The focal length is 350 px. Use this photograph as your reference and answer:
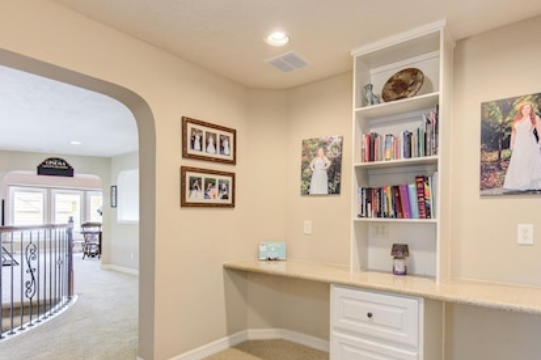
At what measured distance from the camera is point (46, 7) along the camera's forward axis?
2119mm

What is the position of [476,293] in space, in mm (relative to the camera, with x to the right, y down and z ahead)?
(1130, 632, 1858)

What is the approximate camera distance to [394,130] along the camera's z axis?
2729 millimetres

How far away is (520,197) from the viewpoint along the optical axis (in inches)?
85.1

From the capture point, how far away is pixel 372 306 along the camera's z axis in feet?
7.03

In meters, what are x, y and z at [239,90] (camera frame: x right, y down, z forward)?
(-0.29, -0.81, 3.37)

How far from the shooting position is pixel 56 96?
3.89 meters

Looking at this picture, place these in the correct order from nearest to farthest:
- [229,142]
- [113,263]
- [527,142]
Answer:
[527,142]
[229,142]
[113,263]

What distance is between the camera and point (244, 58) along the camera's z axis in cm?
287

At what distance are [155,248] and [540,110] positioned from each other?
2.68m

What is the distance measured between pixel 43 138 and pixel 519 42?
6.53m

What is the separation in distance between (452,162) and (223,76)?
6.61ft

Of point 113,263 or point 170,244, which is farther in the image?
point 113,263

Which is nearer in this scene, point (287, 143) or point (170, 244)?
point (170, 244)

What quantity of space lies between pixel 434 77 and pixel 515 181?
0.90 m

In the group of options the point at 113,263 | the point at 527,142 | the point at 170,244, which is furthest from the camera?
the point at 113,263

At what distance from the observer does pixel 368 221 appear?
2766 mm

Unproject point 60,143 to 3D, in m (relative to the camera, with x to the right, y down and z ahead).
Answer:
(-3.78, -0.63, 6.41)

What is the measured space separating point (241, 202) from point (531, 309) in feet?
7.53

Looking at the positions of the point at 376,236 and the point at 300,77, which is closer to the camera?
the point at 376,236

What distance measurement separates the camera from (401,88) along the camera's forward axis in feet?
8.52

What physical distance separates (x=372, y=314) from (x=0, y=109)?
479 centimetres

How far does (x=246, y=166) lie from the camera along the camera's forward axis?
336cm
